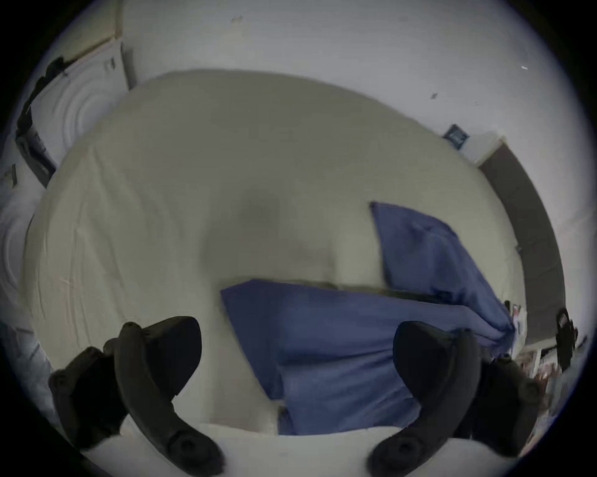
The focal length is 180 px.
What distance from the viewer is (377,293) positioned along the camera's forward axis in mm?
192

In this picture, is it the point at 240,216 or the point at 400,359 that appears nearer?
the point at 400,359

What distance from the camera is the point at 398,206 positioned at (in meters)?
0.26

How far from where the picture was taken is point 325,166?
0.26 m

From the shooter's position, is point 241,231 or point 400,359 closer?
point 400,359

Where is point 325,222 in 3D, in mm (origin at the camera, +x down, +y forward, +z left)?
(-21, 217, -33)

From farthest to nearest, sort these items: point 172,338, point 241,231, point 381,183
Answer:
point 381,183 > point 241,231 > point 172,338

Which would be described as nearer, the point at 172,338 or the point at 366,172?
the point at 172,338

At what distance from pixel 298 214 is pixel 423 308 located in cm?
20.8

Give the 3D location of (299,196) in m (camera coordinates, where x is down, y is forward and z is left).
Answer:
(-0.057, 0.226, -0.001)

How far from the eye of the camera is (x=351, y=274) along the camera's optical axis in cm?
19.6

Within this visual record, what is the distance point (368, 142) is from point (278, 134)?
0.21 meters

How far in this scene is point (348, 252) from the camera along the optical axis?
0.678 feet

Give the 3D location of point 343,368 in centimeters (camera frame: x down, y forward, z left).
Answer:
(13.4, 14.7, -4.6)

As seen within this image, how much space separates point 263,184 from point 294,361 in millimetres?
210

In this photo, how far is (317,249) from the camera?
0.655ft

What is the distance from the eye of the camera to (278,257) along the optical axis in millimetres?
186

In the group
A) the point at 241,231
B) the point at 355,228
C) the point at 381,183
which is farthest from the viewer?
the point at 381,183

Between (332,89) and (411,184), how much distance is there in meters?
0.51

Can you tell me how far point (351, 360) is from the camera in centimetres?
15.3

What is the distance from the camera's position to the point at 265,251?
0.19 metres

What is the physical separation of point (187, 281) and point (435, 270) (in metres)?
0.34

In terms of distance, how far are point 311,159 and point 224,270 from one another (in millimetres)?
210
